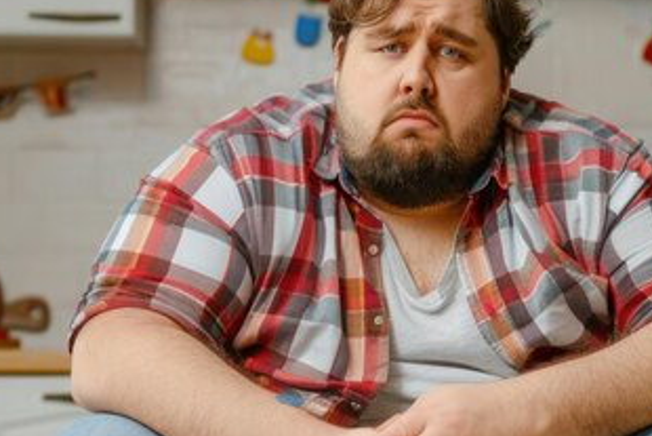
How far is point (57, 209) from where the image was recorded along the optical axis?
3844 mm

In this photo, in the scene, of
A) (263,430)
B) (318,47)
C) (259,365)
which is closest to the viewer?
(263,430)

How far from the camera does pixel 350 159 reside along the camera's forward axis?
2.23 metres

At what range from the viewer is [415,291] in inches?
87.4

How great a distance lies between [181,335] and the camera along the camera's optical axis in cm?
200

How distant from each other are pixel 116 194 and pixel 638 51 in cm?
118

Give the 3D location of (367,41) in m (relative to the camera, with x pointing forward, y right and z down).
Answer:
(2.25, 0.05, -0.23)

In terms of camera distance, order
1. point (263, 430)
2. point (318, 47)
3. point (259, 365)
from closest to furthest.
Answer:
point (263, 430)
point (259, 365)
point (318, 47)

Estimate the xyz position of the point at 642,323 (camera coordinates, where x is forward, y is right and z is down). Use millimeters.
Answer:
(2120, 387, 129)

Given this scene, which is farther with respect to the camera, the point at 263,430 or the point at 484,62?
the point at 484,62

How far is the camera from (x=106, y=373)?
1.98 meters

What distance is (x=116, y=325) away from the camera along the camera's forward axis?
203 centimetres

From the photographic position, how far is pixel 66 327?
149 inches

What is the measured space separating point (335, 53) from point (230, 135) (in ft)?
0.75

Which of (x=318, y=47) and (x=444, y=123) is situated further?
(x=318, y=47)

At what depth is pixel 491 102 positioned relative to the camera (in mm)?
2276

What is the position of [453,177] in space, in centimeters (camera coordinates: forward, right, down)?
(222, 16, -5)

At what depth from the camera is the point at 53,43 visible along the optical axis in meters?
3.74

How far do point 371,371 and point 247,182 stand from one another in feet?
0.93

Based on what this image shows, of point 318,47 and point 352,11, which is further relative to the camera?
point 318,47

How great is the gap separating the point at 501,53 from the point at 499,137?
120 mm

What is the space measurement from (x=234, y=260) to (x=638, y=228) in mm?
504

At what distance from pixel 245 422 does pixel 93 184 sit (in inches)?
81.4
